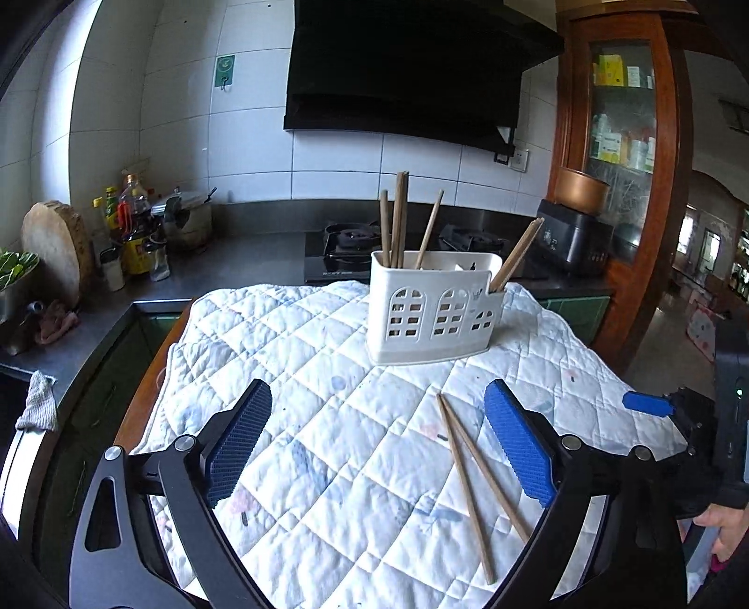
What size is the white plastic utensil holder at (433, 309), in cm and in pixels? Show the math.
Actual size ≈ 15.9 cm
Edges: (434, 361), (436, 251)
Size in pixels = √((436 - 434)² + (361 - 251)²) = 110 px
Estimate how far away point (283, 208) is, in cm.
99.6
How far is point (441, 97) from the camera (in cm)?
84.1
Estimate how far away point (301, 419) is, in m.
0.303
